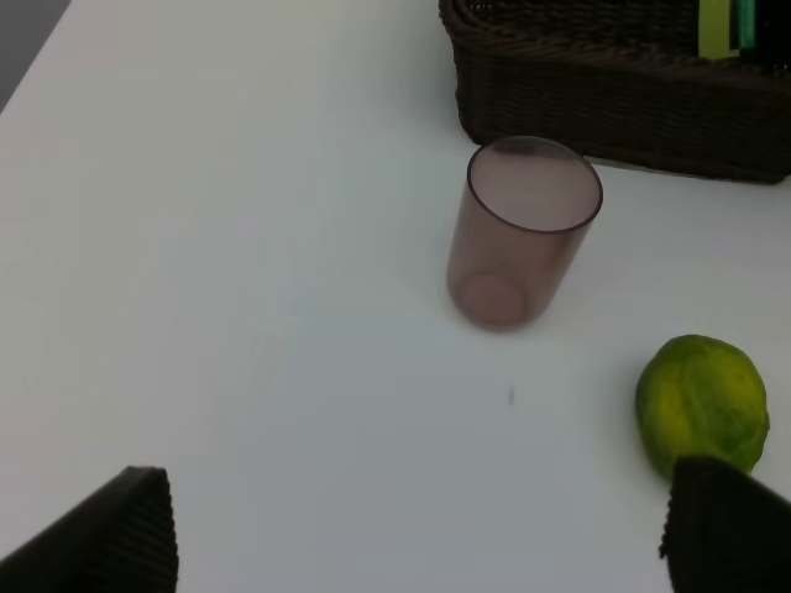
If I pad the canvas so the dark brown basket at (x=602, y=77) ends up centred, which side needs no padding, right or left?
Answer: left
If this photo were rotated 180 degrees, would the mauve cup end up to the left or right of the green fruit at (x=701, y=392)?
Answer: right
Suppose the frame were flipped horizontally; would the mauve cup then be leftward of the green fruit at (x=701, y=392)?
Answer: no
